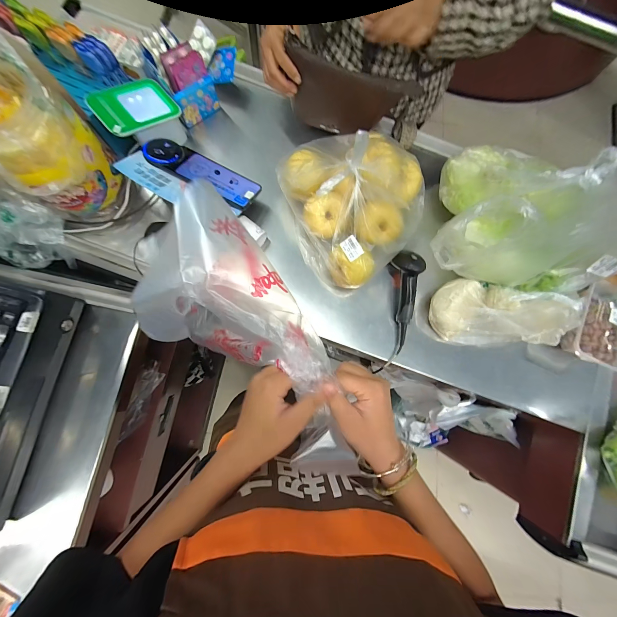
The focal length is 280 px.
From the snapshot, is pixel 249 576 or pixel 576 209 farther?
pixel 576 209

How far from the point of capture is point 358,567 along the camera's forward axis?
0.215m

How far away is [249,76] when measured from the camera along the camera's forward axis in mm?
703

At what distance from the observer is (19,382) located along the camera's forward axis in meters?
0.433

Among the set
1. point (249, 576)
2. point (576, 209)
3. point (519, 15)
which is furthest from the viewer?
point (519, 15)

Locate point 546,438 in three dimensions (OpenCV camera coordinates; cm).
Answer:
(55.6, 30.4, 65.3)

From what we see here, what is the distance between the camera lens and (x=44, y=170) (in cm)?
41.0

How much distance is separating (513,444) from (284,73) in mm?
981

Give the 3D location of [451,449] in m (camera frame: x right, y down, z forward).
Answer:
(0.535, 0.530, 1.048)

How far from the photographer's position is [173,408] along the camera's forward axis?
0.842m

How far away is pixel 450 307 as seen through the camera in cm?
54.3

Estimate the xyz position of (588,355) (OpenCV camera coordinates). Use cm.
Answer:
(56.1, 9.4, 56.1)

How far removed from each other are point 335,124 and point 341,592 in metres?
0.720

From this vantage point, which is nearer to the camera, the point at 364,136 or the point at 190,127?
the point at 364,136

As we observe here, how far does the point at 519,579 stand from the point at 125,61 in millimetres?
2473

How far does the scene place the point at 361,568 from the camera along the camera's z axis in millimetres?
215

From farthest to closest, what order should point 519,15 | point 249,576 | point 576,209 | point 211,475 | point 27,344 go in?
point 519,15
point 27,344
point 576,209
point 211,475
point 249,576

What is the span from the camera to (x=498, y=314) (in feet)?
1.654

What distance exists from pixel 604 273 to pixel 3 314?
92.2cm

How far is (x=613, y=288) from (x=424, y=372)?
41.7 cm

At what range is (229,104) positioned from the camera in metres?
0.648

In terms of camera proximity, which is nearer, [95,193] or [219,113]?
[95,193]

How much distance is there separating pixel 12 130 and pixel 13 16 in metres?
0.323
